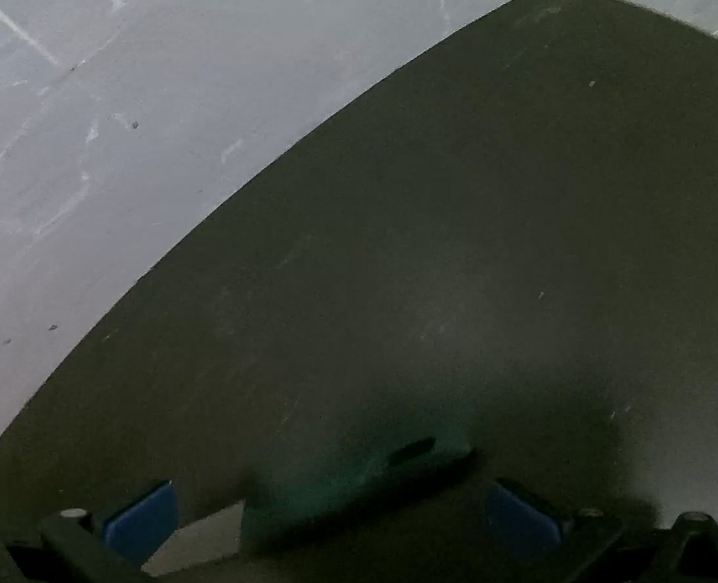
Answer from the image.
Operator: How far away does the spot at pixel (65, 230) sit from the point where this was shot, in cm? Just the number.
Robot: 28.3
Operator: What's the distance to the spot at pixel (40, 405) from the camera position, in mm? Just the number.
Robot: 323
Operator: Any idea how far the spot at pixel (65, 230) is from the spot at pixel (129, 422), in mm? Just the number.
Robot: 139
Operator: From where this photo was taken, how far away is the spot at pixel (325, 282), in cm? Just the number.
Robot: 23.9
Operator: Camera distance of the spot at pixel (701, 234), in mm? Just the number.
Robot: 162
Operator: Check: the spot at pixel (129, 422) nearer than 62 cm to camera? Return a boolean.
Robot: true
